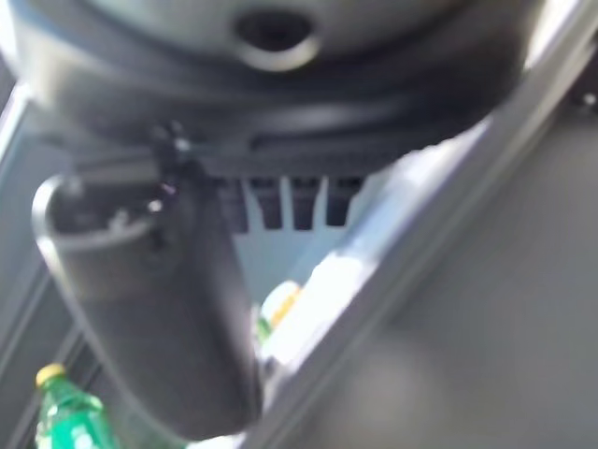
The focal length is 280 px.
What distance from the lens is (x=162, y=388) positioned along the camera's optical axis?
7.1 centimetres

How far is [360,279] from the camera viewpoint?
135mm

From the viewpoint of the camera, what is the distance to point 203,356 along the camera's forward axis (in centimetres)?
7.0

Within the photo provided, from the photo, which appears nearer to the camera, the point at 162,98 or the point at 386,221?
the point at 162,98

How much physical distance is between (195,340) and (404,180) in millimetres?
114

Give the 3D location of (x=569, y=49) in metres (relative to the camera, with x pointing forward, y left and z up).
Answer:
(0.125, -0.124, 0.085)

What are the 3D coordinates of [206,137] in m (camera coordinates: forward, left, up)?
(0.053, 0.017, 0.018)

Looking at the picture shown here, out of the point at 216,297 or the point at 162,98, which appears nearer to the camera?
the point at 162,98

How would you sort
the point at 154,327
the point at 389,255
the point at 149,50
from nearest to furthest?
the point at 149,50
the point at 154,327
the point at 389,255

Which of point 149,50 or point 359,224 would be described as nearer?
point 149,50

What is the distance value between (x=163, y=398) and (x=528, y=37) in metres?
0.108

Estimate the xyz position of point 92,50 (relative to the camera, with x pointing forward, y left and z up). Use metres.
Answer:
(0.041, 0.030, 0.027)

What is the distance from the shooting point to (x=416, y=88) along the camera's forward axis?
4.7 cm

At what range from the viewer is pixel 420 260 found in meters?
0.141

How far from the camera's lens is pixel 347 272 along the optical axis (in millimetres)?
144

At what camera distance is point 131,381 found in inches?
2.73

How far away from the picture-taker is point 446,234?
144mm

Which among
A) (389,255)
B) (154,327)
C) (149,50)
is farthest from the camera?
(389,255)

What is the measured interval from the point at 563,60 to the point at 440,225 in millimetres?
94

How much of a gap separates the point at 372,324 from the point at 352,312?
1.7cm

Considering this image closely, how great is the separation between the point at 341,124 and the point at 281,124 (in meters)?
0.011

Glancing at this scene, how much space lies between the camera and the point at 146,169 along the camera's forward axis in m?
0.052

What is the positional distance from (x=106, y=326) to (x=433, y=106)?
0.078 m
